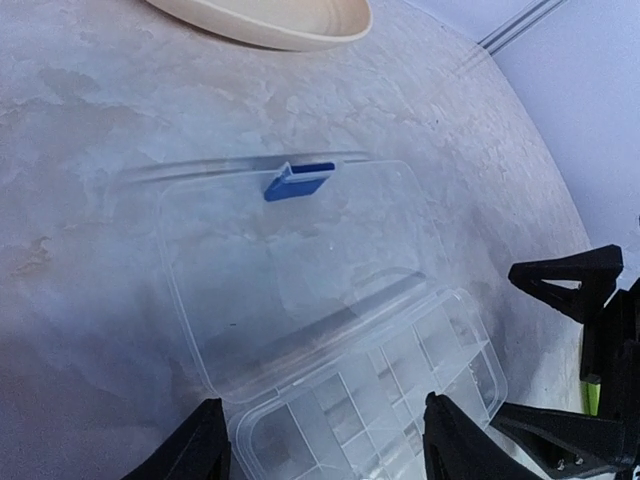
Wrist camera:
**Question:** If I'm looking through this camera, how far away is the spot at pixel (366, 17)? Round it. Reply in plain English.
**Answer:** Maybe 21 cm.

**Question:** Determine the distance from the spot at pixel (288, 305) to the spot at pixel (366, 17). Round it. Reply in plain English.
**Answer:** Roughly 20 cm in a straight line.

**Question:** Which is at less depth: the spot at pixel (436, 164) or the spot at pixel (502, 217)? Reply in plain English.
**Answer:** The spot at pixel (436, 164) is in front.

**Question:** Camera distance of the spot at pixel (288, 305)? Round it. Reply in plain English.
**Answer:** Depth: 13 cm.

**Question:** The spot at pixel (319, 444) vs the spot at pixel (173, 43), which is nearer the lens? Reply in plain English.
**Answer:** The spot at pixel (319, 444) is closer to the camera.

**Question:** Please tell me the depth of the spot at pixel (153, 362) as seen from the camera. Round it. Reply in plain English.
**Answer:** About 9 cm from the camera.

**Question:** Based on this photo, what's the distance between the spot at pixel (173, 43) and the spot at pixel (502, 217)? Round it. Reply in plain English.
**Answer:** My estimate is 27 cm.

